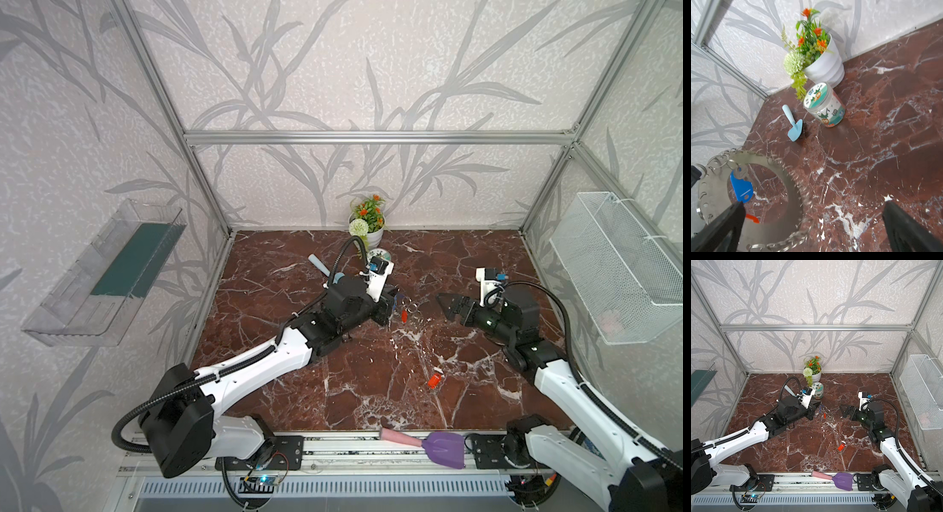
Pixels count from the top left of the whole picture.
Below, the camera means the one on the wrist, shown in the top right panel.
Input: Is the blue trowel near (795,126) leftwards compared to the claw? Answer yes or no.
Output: Yes.
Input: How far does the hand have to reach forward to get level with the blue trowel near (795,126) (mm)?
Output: ~389 mm.
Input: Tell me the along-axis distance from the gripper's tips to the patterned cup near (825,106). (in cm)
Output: ~26.6 cm.
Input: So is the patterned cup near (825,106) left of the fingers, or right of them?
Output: Right.
